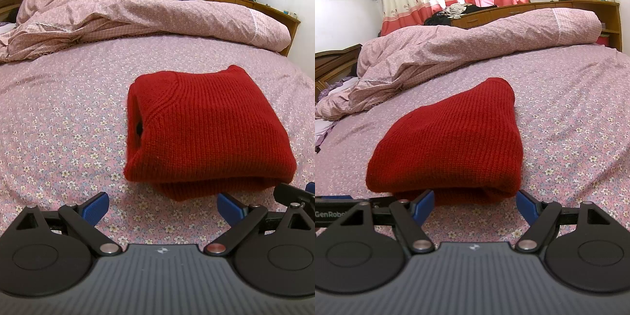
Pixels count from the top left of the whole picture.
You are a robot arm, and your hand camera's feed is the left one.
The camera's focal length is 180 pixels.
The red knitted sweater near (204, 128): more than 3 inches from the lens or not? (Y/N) Y
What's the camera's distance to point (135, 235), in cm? 18.5 centimetres from the camera.
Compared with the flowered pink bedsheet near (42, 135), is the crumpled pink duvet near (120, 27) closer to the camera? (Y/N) N
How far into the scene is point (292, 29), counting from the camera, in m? Estimated at 1.195 metres.
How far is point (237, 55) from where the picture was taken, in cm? 53.1 centimetres from the camera.
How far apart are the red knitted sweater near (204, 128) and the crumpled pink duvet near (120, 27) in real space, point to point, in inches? ~23.6 inches
